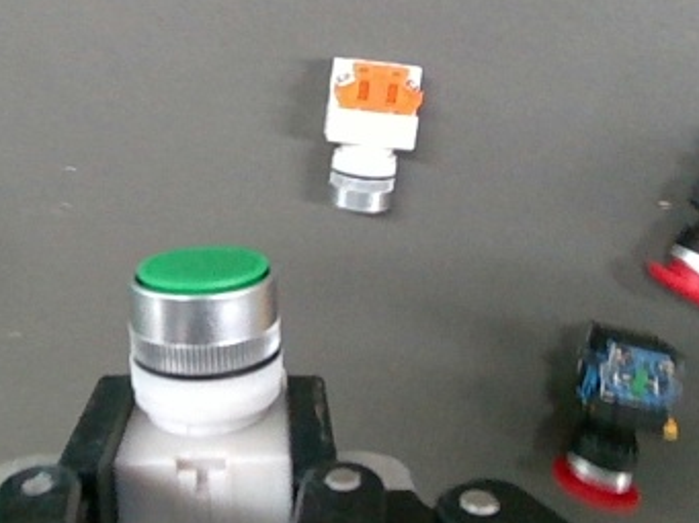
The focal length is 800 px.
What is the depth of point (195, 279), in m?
0.14
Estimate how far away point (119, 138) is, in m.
0.36
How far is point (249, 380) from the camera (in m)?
0.14
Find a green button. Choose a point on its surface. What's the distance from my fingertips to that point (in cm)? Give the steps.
Where the fingertips would meet: pixel (212, 457), depth ≈ 16.4 cm
Green button: pixel (199, 269), depth ≈ 14.3 cm
Ahead = object depth - fingertip depth = 14.3 - 16.4 = -2.1 cm
Right of the fingertips ≈ -0.1 cm
Down from the fingertips ≈ -4.2 cm
Distance = √(ahead² + right² + down²) = √((-2.1)² + (-0.1)² + (-4.2)²) = 4.7 cm
